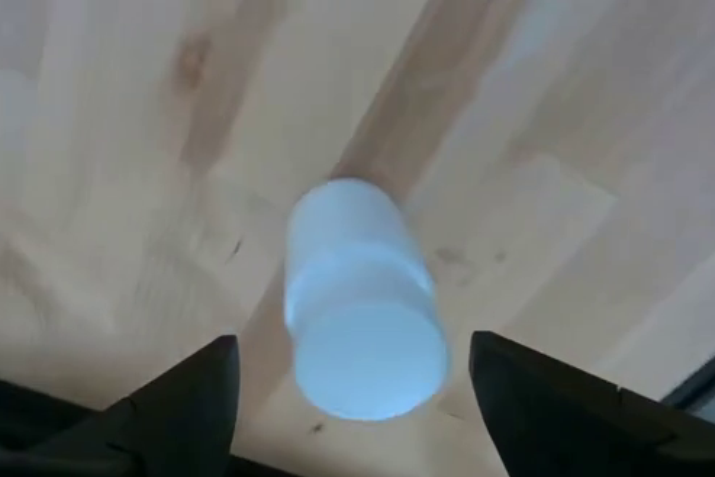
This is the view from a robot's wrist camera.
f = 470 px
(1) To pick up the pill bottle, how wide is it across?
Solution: About 37mm.
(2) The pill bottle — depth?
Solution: About 103mm.
